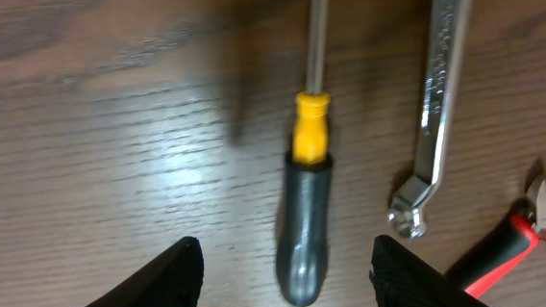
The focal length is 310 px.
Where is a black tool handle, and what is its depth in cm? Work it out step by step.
Pixel: (302, 243)
Edge pixels: (283, 228), (326, 232)
Span in pixels = √((326 - 283)² + (232 - 228)²) = 43 px
Real span ≈ 1.7 cm
Depth = focal length · real span / span in pixels = 310 · 1.7 / 43 = 12.3 cm
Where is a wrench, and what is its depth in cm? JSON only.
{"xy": [445, 3], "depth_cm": 9.1}
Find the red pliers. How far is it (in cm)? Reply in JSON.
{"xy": [544, 221], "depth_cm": 13.3}
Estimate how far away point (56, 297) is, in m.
0.16
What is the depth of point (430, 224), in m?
0.14
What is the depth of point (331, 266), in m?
0.15
